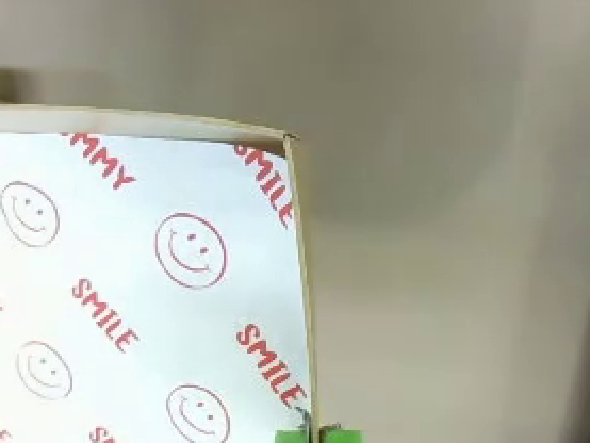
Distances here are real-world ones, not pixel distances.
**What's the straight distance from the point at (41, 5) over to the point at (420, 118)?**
17.2 cm

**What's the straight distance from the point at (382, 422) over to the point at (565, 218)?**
13.5 cm

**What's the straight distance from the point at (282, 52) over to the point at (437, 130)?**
7.1 cm

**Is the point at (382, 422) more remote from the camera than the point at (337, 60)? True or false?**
True

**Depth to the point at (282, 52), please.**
31.3 cm

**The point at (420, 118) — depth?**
31.3 cm

